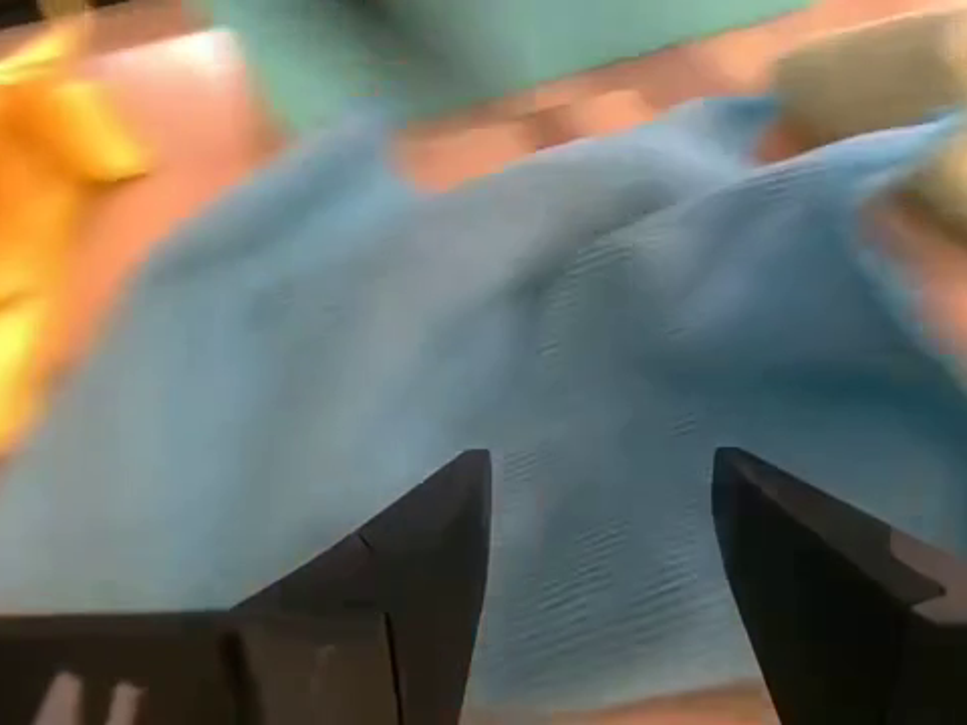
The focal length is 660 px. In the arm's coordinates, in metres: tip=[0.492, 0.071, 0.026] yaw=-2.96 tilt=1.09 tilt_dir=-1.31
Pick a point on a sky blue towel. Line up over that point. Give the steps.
Sky blue towel: at (601, 315)
Spot straight below the gripper: (620, 561)
Error right in the image ≈ 0.000 m
Error up in the image ≈ 0.064 m
Image right, in the arm's axes = (cos(yaw), sin(yaw)) = (cos(-2.96), sin(-2.96)) = (-0.984, -0.181)
Image up, in the arm's axes = (-sin(yaw), cos(yaw)) = (0.181, -0.984)
Move = error right × image right + error up × image up = 0.000 × (-0.984, -0.181) + 0.064 × (0.181, -0.984) = (0.012, -0.063) m
Target = tip + move = (0.492, 0.071) + (0.012, -0.063) = (0.504, 0.008) m
Distance to move = √(0.012² + (-0.063)²) = 0.064 m
Lined up to begin with (within 0.02 m)? 0.064 ≥ 0.02, so no
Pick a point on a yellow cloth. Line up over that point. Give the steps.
Yellow cloth: at (9, 139)
Spot straight below the gripper: (620, 561)
Error right in the image ≈ -0.197 m
Error up in the image ≈ 0.145 m
Image right, in the arm's axes = (cos(yaw), sin(yaw)) = (cos(-2.96), sin(-2.96)) = (-0.984, -0.181)
Image up, in the arm's axes = (-sin(yaw), cos(yaw)) = (0.181, -0.984)
Move = error right × image right + error up × image up = -0.197 × (-0.984, -0.181) + 0.145 × (0.181, -0.984) = (0.220, -0.107) m
Target = tip + move = (0.492, 0.071) + (0.220, -0.107) = (0.712, -0.036) m
Distance to move = √(0.220² + (-0.107)²) = 0.245 m
Lined up to begin with (within 0.02 m)? 0.245 ≥ 0.02, so no
